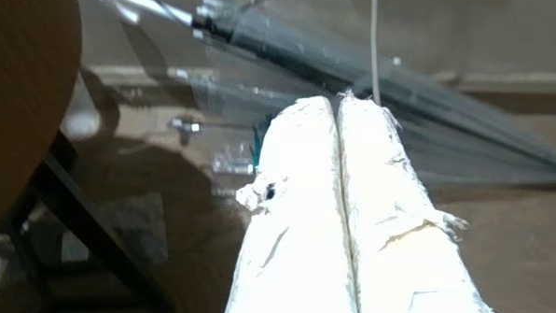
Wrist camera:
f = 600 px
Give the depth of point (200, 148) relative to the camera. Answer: It's 0.880 m away.
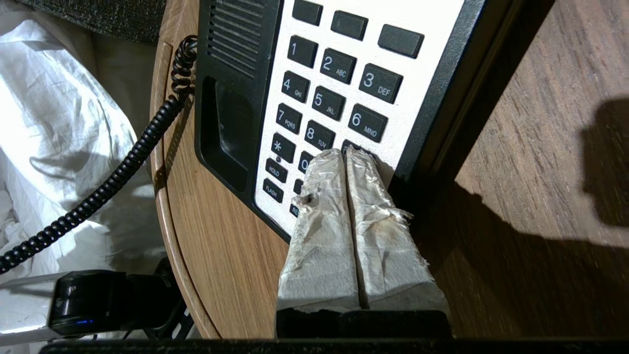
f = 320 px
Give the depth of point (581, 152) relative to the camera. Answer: It's 0.111 m away.
